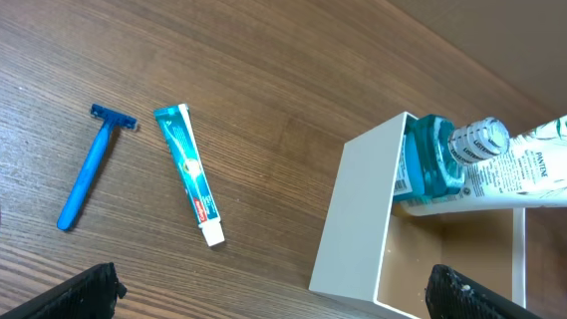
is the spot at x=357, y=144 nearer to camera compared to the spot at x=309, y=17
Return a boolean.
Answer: true
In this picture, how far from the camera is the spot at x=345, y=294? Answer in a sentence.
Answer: The camera is separated from the spot at x=345, y=294 by 280 mm.
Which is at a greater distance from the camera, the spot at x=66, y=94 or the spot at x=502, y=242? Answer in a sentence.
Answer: Of the spot at x=66, y=94 and the spot at x=502, y=242, the one sitting further away is the spot at x=502, y=242.
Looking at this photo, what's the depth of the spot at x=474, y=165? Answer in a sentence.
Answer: The spot at x=474, y=165 appears at a camera distance of 319 mm.
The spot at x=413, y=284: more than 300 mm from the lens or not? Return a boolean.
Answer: true
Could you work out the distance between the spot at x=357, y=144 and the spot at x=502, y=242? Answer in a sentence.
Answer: The spot at x=502, y=242 lies at a distance from the spot at x=357, y=144 of about 196 mm.
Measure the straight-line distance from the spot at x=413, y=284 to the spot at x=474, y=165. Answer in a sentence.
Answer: Measured in 3D, the distance from the spot at x=413, y=284 to the spot at x=474, y=165 is 170 mm.
